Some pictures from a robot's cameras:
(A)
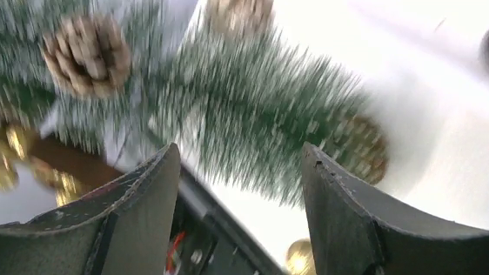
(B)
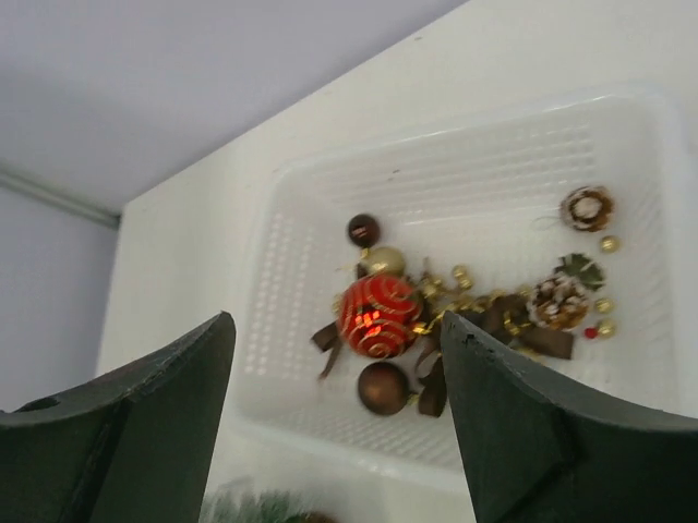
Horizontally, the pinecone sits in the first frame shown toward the left.
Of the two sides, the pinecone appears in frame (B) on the right.
